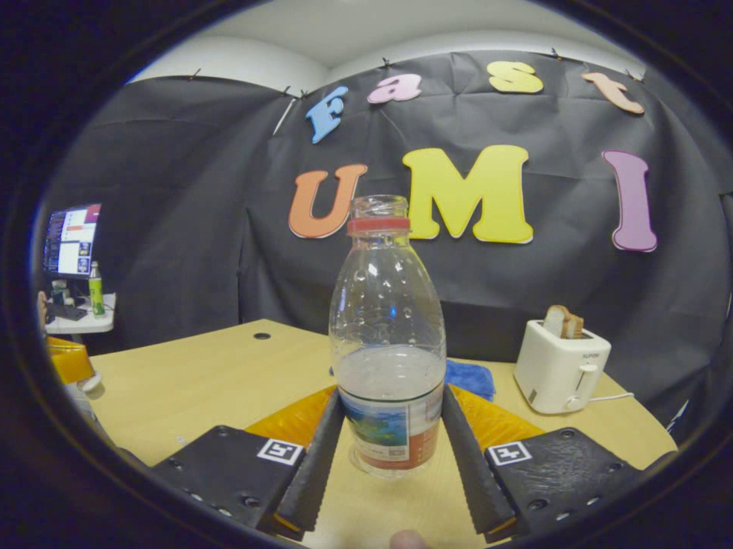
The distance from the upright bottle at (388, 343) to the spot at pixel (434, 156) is 29.0 inches.
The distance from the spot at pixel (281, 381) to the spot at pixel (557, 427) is 22.2 inches.
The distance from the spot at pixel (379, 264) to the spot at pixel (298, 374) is 19.9 inches.
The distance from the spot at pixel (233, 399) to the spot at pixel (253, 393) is 2.0 inches.
